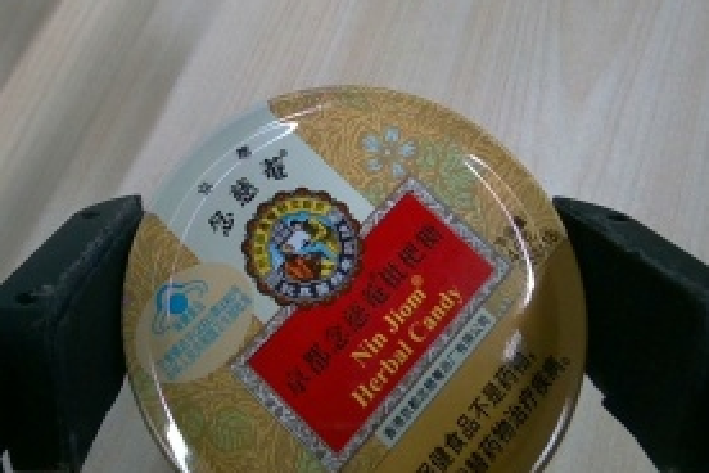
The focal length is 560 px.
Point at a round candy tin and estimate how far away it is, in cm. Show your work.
Location: (358, 317)
Edges: (127, 294), (581, 294)
Span in pixels = 581 − 127 = 454 px
Real span ≈ 6.6 cm
Depth = focal length × real span ÷ span in pixels = 560 × 6.6 ÷ 454 = 8.1 cm
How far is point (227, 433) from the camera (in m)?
0.074
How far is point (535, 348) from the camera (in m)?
0.078
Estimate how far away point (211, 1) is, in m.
0.167
